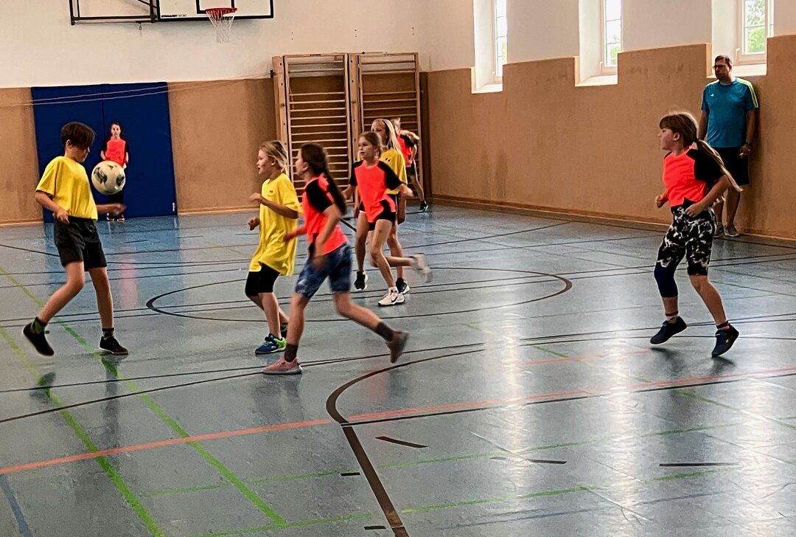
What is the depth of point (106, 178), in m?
8.562
